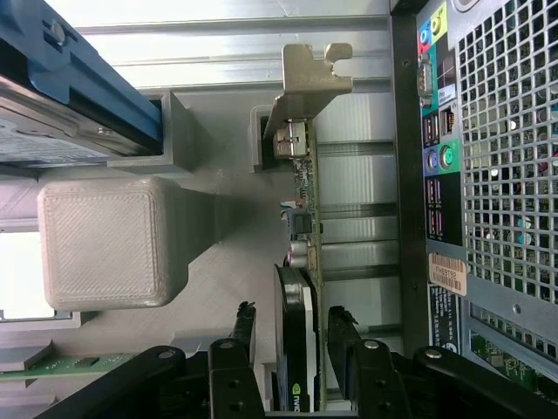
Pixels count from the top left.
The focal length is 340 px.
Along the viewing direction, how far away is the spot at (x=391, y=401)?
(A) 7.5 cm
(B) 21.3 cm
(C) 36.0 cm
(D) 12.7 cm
A
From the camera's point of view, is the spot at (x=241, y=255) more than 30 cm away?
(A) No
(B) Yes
A
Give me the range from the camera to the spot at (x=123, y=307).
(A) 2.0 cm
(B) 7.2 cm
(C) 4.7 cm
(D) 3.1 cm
B
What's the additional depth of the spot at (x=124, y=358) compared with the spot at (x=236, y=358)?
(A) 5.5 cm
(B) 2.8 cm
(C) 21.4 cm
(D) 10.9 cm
D
